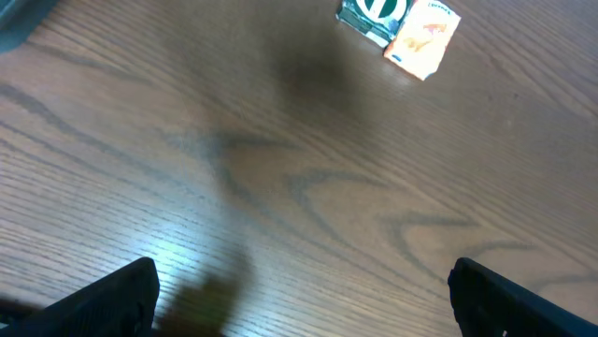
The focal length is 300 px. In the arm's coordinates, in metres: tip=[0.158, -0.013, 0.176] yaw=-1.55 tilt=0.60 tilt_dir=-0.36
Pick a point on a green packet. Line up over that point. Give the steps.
Green packet: at (375, 17)
Going straight down, the gripper lands at: (248, 224)
Offset right in the picture ≈ 0.112 m
Offset up in the picture ≈ 0.199 m
Picture right, in the arm's axes = (cos(yaw), sin(yaw)) = (cos(-1.55), sin(-1.55)) = (0.021, -1.000)
Picture up, in the arm's axes = (-sin(yaw), cos(yaw)) = (1.000, 0.021)
Move = offset right × picture right + offset up × picture up = 0.112 × (0.021, -1.000) + 0.199 × (1.000, 0.021) = (0.201, -0.108) m
Goal = tip + move = (0.158, -0.013) + (0.201, -0.108) = (0.359, -0.121) m
Distance to move = √(0.201² + (-0.108)²) = 0.228 m
Lined up before moving (within 0.02 m)? 0.228 ≥ 0.02, so no
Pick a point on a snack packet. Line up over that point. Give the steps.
Snack packet: at (416, 50)
Going straight down, the gripper lands at: (248, 224)
Offset right in the picture ≈ 0.156 m
Offset up in the picture ≈ 0.170 m
Picture right, in the arm's axes = (cos(yaw), sin(yaw)) = (cos(-1.55), sin(-1.55)) = (0.021, -1.000)
Picture up, in the arm's axes = (-sin(yaw), cos(yaw)) = (1.000, 0.021)
Move = offset right × picture right + offset up × picture up = 0.156 × (0.021, -1.000) + 0.170 × (1.000, 0.021) = (0.173, -0.152) m
Goal = tip + move = (0.158, -0.013) + (0.173, -0.152) = (0.331, -0.165) m
Distance to move = √(0.173² + (-0.152)²) = 0.230 m
Lined up before moving (within 0.02 m)? 0.230 ≥ 0.02, so no
